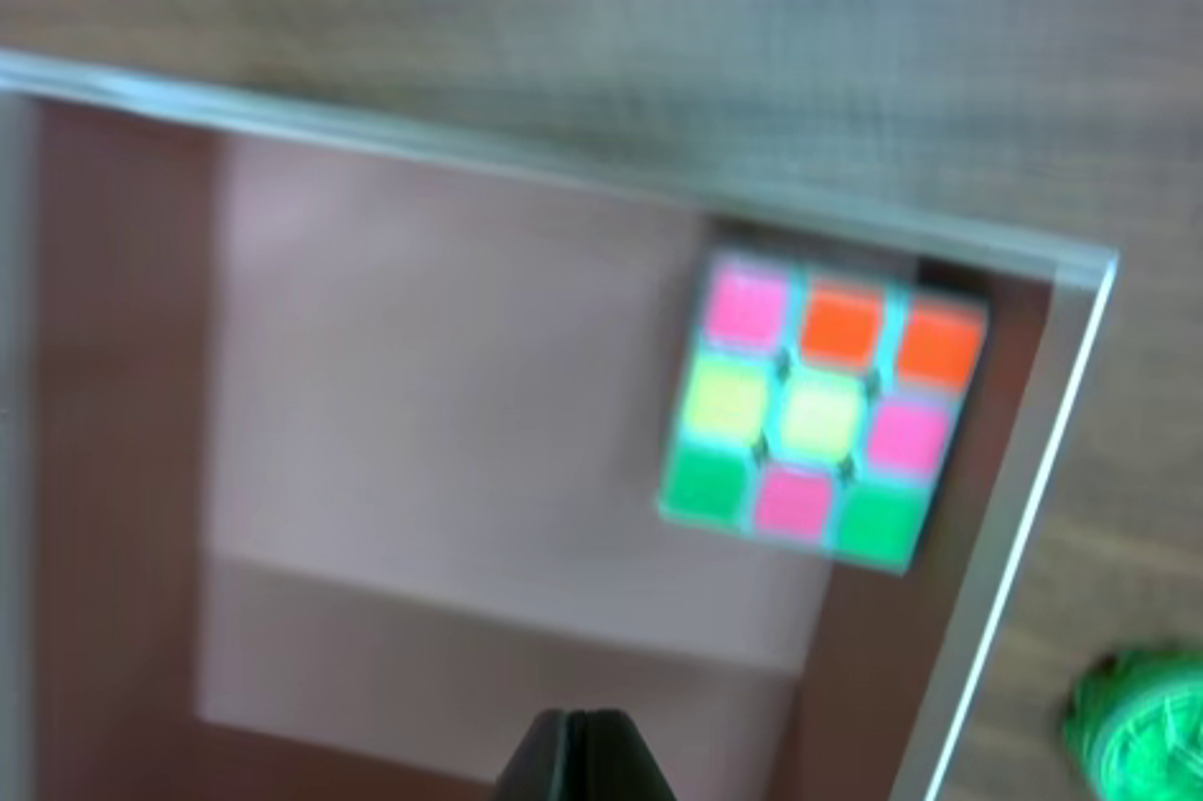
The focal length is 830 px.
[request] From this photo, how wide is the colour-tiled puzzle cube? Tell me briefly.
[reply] 5.5 centimetres or so.
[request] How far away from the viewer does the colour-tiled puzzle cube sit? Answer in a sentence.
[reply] Its depth is about 16.5 centimetres.
